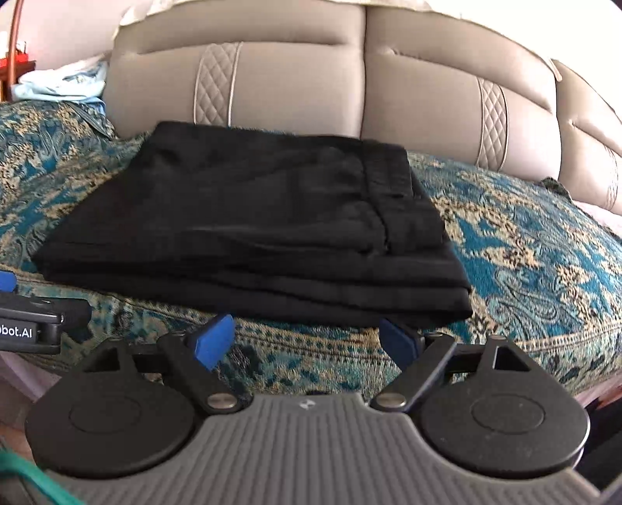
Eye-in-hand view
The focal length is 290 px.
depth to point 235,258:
7 inches
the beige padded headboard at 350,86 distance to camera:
22 inches
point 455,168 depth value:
17 inches
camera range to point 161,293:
7 inches
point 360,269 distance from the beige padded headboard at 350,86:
21 inches
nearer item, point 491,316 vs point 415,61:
Point 491,316
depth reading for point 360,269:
7 inches
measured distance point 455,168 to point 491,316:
13 inches
